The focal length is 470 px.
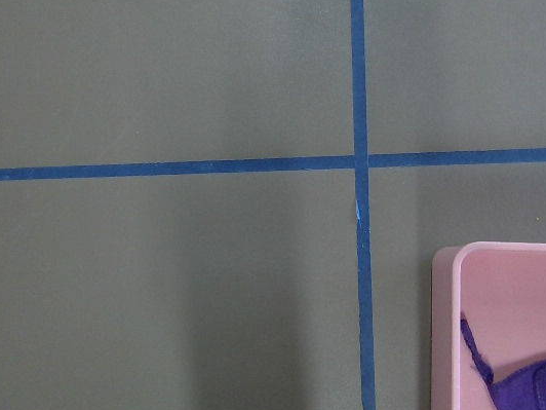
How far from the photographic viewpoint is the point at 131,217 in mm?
385

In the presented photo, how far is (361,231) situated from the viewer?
36.0cm

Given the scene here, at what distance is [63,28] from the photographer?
39.6 centimetres

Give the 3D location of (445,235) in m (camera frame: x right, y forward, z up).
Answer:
(0.129, 0.351, -0.023)

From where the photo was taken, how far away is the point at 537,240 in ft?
1.124

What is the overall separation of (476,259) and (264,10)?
0.825ft

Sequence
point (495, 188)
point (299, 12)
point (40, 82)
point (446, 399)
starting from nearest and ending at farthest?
point (446, 399) → point (495, 188) → point (299, 12) → point (40, 82)

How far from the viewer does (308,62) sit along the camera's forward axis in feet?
1.208

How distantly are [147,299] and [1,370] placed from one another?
0.134 metres

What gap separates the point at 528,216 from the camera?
0.344m

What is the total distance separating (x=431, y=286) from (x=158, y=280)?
21.0 centimetres

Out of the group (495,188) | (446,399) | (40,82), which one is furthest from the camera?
(40,82)

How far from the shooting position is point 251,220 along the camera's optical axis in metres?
0.372

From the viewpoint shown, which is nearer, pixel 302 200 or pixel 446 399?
pixel 446 399

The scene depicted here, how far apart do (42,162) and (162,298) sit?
0.150 meters

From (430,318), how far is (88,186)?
0.287 m

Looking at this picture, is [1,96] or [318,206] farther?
[1,96]

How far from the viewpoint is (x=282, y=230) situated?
36.8cm

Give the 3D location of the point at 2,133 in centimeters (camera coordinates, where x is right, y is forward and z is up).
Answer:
(-22.5, 40.2, 6.0)

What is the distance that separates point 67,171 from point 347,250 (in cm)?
23.5

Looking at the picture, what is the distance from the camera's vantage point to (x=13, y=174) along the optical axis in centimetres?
40.0

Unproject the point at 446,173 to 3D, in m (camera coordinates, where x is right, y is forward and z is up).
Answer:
(0.131, 0.352, 0.024)

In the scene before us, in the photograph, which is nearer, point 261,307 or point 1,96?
point 261,307
